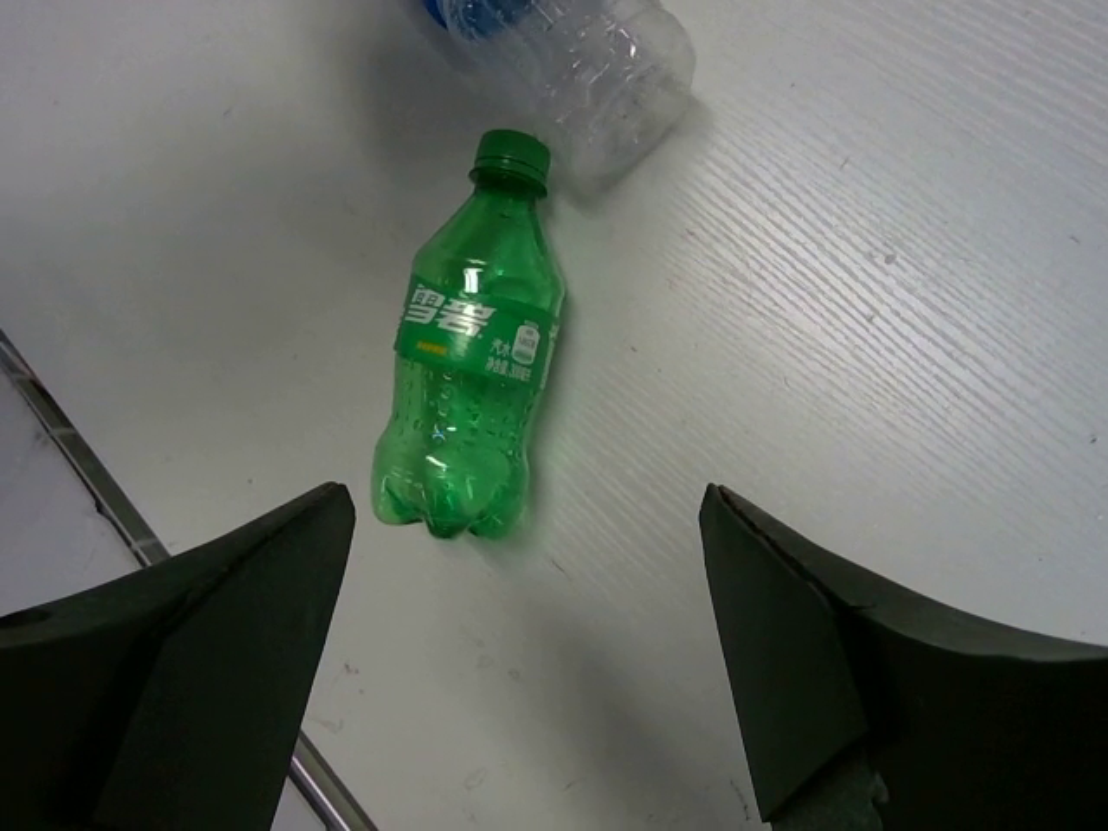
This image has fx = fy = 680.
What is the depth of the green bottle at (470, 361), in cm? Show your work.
Real span ≈ 16.0 cm
Edge pixels: (439, 535), (513, 131)
Span in the image = √((513 − 439)² + (535 − 131)²) = 411 px
Distance from the camera = focal length × real span ÷ span in the image = 680 × 16.0 ÷ 411 = 26.5 cm
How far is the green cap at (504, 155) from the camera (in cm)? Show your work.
Real span ≈ 2.9 cm
Edge pixels: (478, 150), (549, 165)
Span in the image = √((549 − 478)² + (165 − 150)²) = 73 px
Distance from the camera = focal length × real span ÷ span in the image = 680 × 2.9 ÷ 73 = 27.0 cm
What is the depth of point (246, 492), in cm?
35.1
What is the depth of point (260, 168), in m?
0.357
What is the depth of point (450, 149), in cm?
31.6
